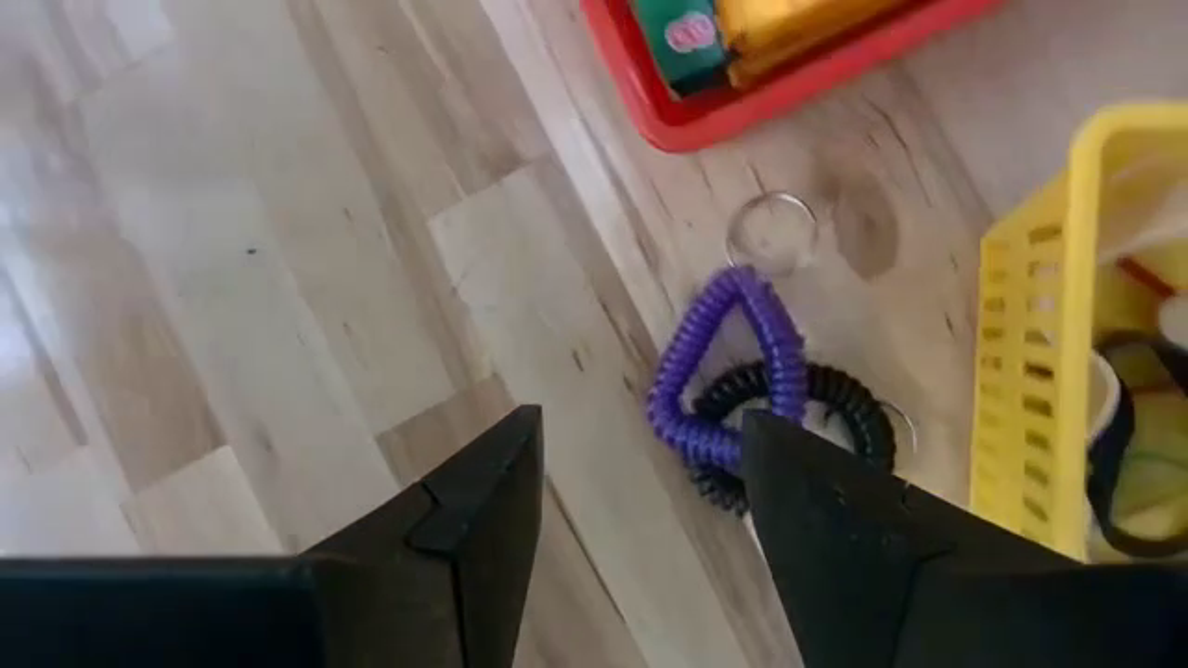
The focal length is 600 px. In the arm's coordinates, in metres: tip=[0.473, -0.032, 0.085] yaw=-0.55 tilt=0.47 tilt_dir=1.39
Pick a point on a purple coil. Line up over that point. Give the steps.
Purple coil: at (708, 442)
Where the gripper would land: (670, 427)
Error right in the picture ≈ 0.009 m
Error up in the picture ≈ -0.004 m
Picture right, in the arm's axes = (cos(yaw), sin(yaw)) = (cos(-0.55), sin(-0.55)) = (0.853, -0.523)
Picture up, in the arm's axes = (-sin(yaw), cos(yaw)) = (0.523, 0.853)
Move = error right * picture right + error up * picture up = 0.009 * (0.853, -0.523) + (-0.004) * (0.523, 0.853) = (0.006, -0.008) m
Goal = tip + move = (0.473, -0.032) + (0.006, -0.008) = (0.479, -0.040) m
Distance to move = sqrt(0.006^2 + (-0.008)^2) = 0.010 m
Lined up already (within 0.02 m)? 0.010 < 0.02, so yes
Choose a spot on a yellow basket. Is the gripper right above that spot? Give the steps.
Yellow basket: at (1127, 160)
Where the gripper would land: (670, 427)
Error right in the picture ≈ 0.086 m
Error up in the picture ≈ 0.051 m
Picture right, in the arm's axes = (cos(yaw), sin(yaw)) = (cos(-0.55), sin(-0.55)) = (0.853, -0.523)
Picture up, in the arm's axes = (-sin(yaw), cos(yaw)) = (0.523, 0.853)
Move = error right * picture right + error up * picture up = 0.086 * (0.853, -0.523) + 0.051 * (0.523, 0.853) = (0.100, -0.001) m
Goal = tip + move = (0.473, -0.032) + (0.100, -0.001) = (0.573, -0.033) m
Distance to move = sqrt(0.100^2 + (-0.001)^2) = 0.100 m
Lined up (within 0.02 m)? 0.100 >= 0.02, so no
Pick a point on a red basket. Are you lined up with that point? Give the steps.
Red basket: at (687, 123)
Where the gripper would land: (670, 427)
Error right in the picture ≈ 0.007 m
Error up in the picture ≈ 0.058 m
Picture right, in the arm's axes = (cos(yaw), sin(yaw)) = (cos(-0.55), sin(-0.55)) = (0.853, -0.523)
Picture up, in the arm's axes = (-sin(yaw), cos(yaw)) = (0.523, 0.853)
Move = error right * picture right + error up * picture up = 0.007 * (0.853, -0.523) + 0.058 * (0.523, 0.853) = (0.036, 0.046) m
Goal = tip + move = (0.473, -0.032) + (0.036, 0.046) = (0.509, 0.014) m
Distance to move = sqrt(0.036^2 + 0.046^2) = 0.058 m
Lined up (within 0.02 m)? 0.058 >= 0.02, so no
